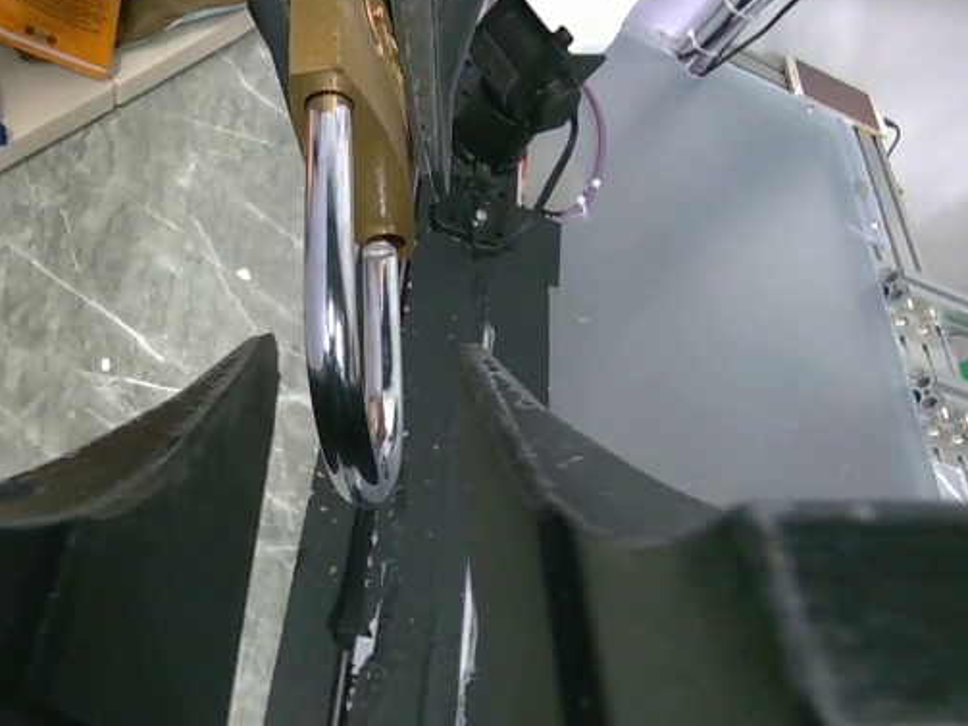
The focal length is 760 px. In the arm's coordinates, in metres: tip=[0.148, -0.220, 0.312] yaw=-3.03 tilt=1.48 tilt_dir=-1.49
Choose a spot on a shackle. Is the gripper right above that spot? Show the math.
Shackle: pixel (355, 285)
Spot straight below the gripper: (365, 358)
Offset right in the picture ~ -0.011 m
Offset up in the picture ~ -0.004 m
Picture right, in the arm's axes = (cos(yaw), sin(yaw)) = (cos(-3.03), sin(-3.03)) = (-0.994, -0.111)
Picture up, in the arm's axes = (-sin(yaw), cos(yaw)) = (0.111, -0.994)
Move = offset right * picture right + offset up * picture up = -0.011 * (-0.994, -0.111) + (-0.004) * (0.111, -0.994) = (0.010, 0.005) m
Target = tip + move = (0.148, -0.220) + (0.010, 0.005) = (0.158, -0.215) m
Length of the move = sqrt(0.010**2 + 0.005**2) = 0.011 m
Lined up (within 0.02 m)? 0.011 < 0.02, so yes
